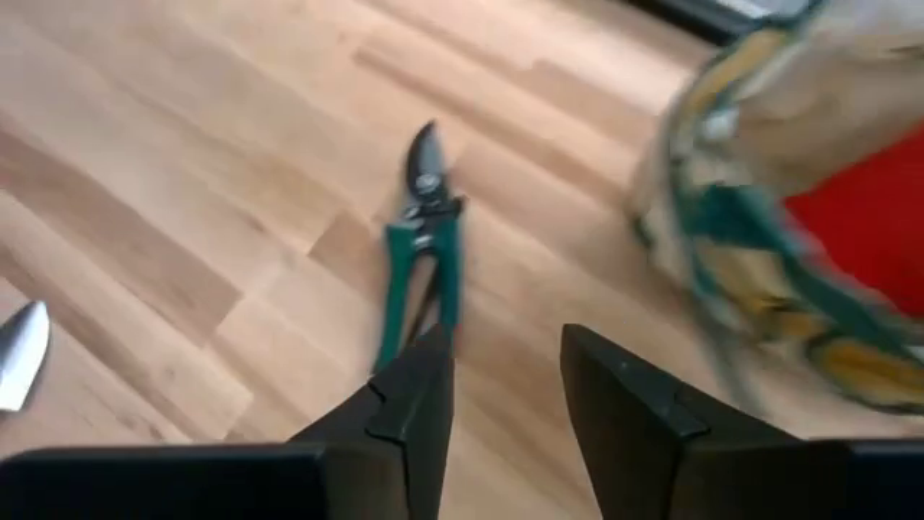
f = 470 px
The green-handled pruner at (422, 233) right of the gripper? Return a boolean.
False
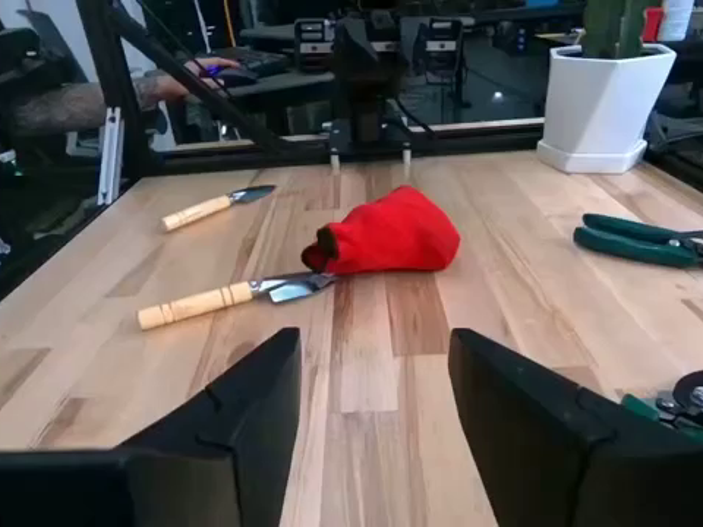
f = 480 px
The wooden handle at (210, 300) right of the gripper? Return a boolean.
False
